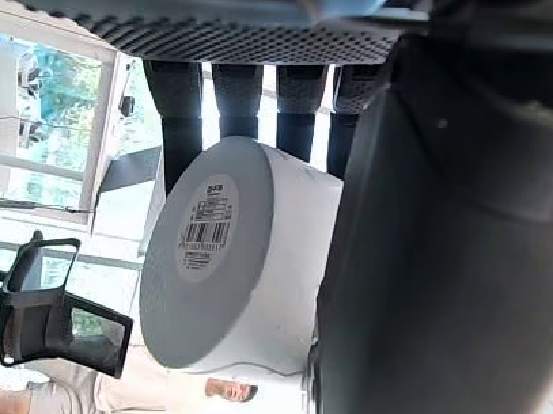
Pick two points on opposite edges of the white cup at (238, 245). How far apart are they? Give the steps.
Physical span ~ 5.8 cm
Endpoints: (213, 372), (259, 143)
Span in the image = sqrt((259 - 213)**2 + (372 - 143)**2) = 234 px
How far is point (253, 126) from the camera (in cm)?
14.3
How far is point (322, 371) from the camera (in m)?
0.069
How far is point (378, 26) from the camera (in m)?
0.067
